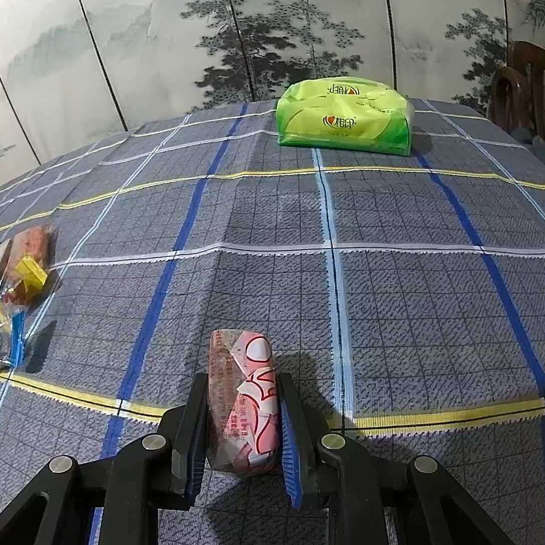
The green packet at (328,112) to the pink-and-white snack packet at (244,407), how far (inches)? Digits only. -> 10.7
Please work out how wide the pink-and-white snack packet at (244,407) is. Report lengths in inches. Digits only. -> 0.9
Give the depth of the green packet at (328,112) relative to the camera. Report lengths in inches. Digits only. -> 9.7
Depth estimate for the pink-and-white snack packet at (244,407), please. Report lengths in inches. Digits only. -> 3.8
